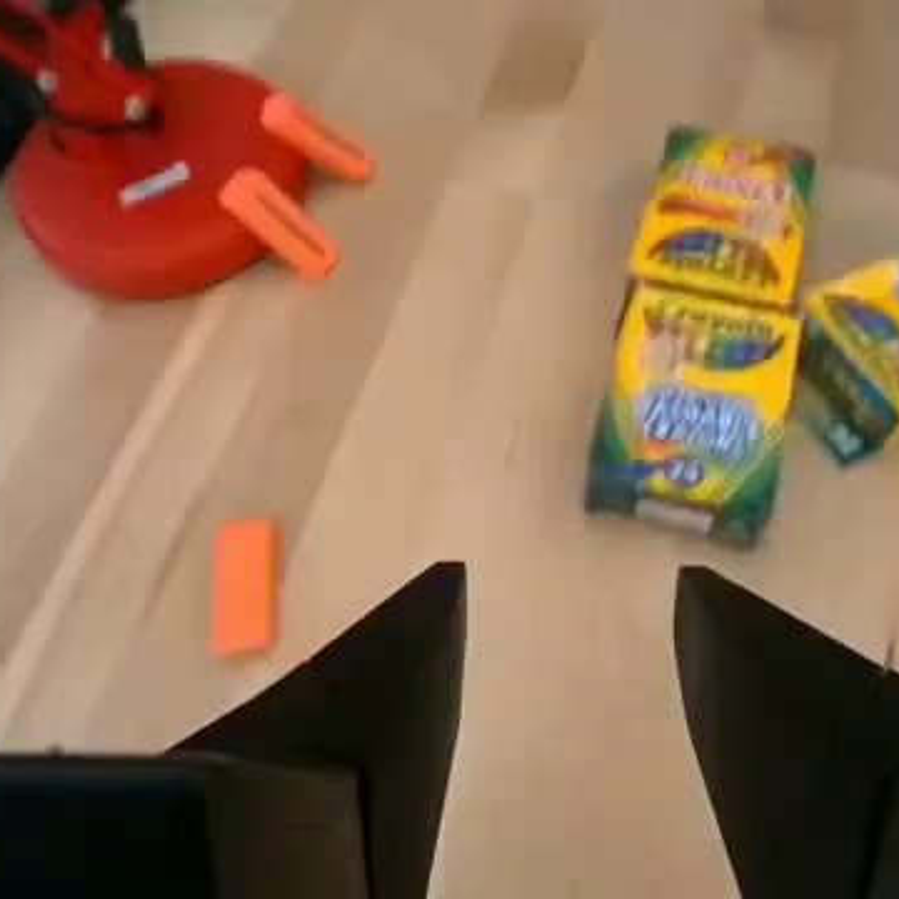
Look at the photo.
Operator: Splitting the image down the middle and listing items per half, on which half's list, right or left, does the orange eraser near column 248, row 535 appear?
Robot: left
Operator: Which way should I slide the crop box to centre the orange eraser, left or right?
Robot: left
